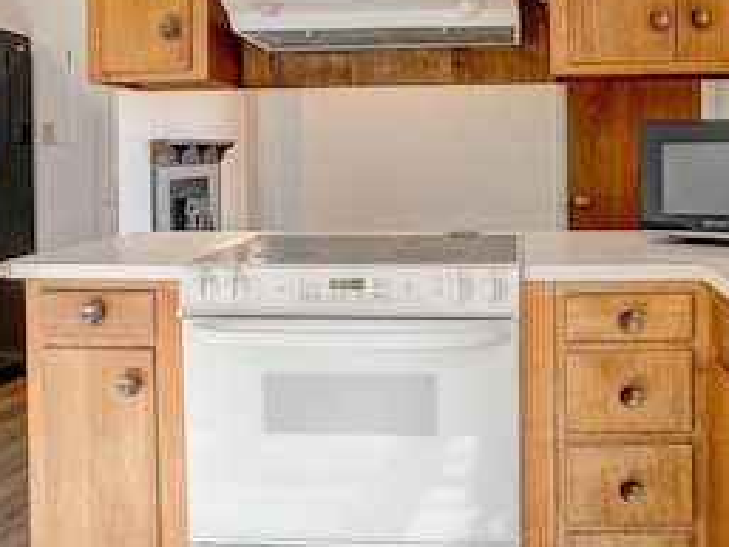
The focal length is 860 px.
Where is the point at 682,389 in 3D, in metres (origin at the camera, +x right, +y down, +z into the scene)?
(0.70, 0.25, 1.84)

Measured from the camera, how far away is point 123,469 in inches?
83.1

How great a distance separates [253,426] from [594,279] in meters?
0.82

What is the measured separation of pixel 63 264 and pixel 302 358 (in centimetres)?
60

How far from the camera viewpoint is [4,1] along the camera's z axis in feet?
14.9

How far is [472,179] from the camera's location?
495 centimetres

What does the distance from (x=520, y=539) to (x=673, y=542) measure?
34cm

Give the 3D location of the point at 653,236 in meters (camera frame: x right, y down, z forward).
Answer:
(0.79, -0.10, 2.25)

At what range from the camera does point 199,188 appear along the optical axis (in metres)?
4.49

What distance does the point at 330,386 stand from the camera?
1.94 metres

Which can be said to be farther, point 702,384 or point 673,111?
point 673,111

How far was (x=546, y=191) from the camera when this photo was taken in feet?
15.6

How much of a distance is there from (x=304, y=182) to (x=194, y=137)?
0.97 meters

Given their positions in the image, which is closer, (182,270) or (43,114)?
(182,270)

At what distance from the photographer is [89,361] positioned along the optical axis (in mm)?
2091

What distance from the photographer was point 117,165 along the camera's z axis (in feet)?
15.3

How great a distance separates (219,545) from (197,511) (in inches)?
3.6

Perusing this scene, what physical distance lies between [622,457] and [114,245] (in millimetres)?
1435

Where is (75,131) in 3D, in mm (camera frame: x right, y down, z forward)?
(-1506, -770, 4728)

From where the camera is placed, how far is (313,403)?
6.40 feet

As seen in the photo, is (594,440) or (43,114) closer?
(594,440)
